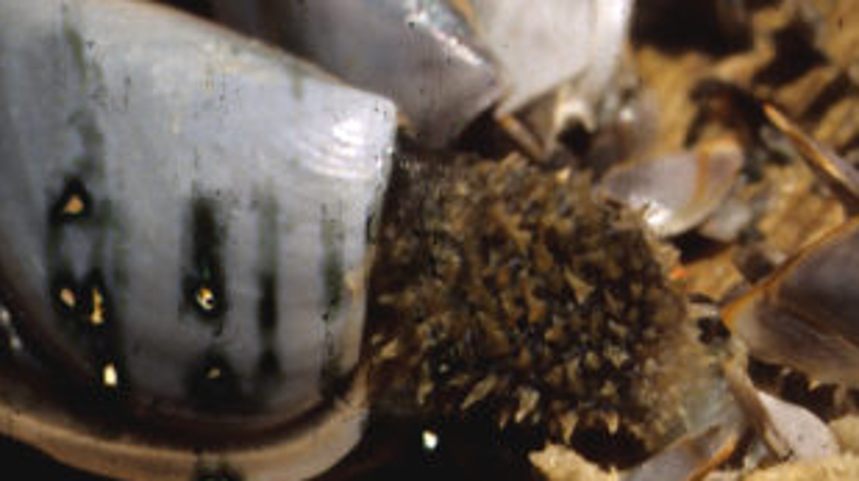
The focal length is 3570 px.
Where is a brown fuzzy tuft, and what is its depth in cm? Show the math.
Location: (526, 312)
Edges: (379, 240), (718, 401)
Size in the image = √((718 - 379)² + (401 - 240)²) = 375 px
Physical size ≈ 1.8 cm
Distance from the camera = focal length × physical size / size in the image = 3570 × 1.8 / 375 = 17.1 cm
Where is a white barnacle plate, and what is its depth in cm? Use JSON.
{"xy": [79, 196], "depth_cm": 16.5}
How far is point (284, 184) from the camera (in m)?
0.165
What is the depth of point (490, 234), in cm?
16.6
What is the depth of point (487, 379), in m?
0.166
